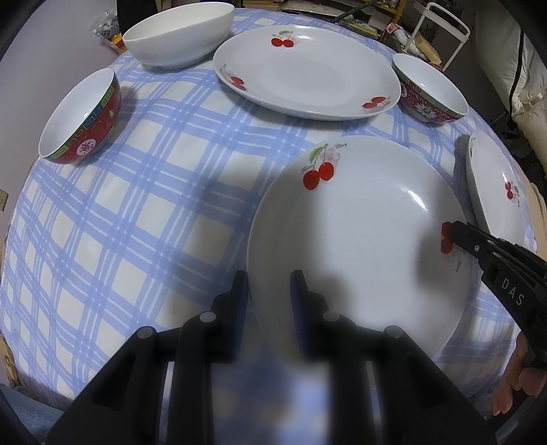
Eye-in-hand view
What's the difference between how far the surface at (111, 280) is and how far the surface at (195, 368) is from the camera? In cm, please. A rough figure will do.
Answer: 8 centimetres
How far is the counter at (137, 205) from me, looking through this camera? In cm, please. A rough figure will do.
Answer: 14 centimetres
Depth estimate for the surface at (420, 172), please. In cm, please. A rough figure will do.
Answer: 14 centimetres
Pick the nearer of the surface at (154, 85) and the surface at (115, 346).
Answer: the surface at (115, 346)
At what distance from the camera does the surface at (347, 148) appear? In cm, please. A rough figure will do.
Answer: 14 centimetres
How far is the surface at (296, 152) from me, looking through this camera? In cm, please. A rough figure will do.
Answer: 16 centimetres
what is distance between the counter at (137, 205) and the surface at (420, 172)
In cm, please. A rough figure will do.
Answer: 23 centimetres
